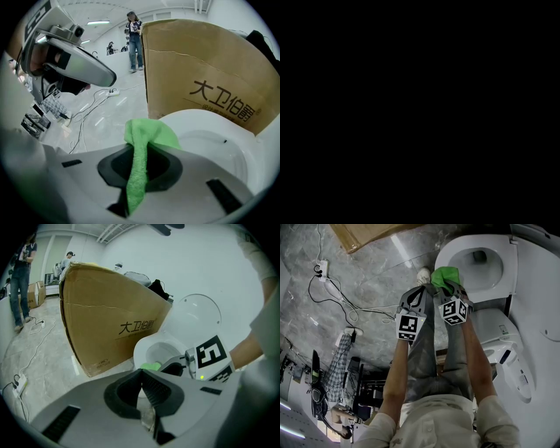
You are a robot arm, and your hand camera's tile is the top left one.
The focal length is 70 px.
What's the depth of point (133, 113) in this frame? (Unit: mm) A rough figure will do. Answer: About 708 millimeters
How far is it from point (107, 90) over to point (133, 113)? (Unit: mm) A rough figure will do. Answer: About 826 millimeters
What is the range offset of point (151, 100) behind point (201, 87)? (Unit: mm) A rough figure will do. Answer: About 219 millimeters
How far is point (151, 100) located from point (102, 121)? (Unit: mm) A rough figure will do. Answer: About 588 millimeters
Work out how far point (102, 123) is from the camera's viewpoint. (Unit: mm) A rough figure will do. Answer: About 654 millimeters
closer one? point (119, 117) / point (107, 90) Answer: Point (119, 117)
